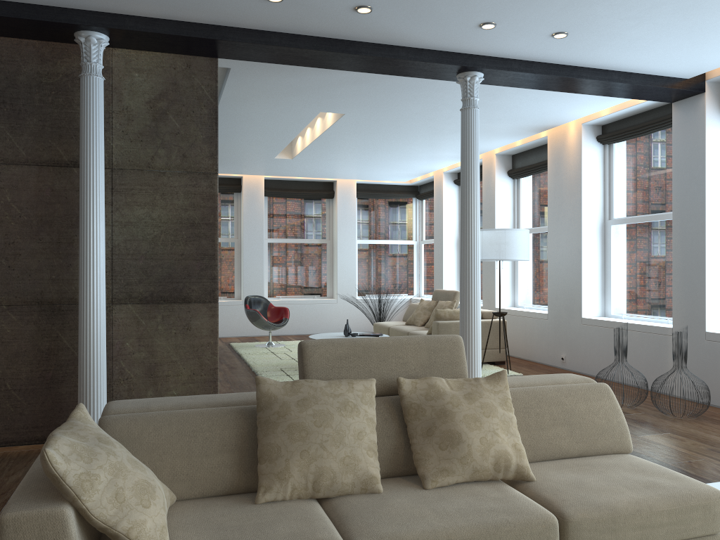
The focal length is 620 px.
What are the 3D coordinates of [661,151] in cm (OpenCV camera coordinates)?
(327, -129, 677)

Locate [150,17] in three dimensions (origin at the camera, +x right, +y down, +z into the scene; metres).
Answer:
(-1.45, -1.74, 4.30)

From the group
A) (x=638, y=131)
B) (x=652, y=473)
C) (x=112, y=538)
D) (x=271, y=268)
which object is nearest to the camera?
(x=112, y=538)

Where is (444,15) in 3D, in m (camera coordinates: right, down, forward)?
(0.58, -1.75, 4.28)

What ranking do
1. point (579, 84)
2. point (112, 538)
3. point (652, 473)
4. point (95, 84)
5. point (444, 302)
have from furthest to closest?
point (444, 302) → point (579, 84) → point (95, 84) → point (652, 473) → point (112, 538)

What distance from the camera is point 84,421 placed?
2164 millimetres

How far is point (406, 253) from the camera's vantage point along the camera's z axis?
511 inches

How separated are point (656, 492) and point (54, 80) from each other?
455 cm

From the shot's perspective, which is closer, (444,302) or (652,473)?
(652,473)

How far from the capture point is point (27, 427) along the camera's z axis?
4.46 metres

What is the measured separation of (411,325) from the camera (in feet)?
31.2

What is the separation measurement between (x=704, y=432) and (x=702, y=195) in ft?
7.43

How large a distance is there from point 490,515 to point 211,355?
3095 mm

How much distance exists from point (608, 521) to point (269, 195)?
10.3 meters

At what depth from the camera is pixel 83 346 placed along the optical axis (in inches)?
169

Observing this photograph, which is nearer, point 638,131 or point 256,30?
point 256,30

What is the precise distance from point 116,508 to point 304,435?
0.74 m

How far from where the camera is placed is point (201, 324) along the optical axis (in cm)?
482

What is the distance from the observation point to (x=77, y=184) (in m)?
4.56

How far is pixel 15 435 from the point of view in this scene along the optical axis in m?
4.44

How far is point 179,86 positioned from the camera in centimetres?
478

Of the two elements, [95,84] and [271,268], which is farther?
[271,268]

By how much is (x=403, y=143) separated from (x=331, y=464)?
6.73 m
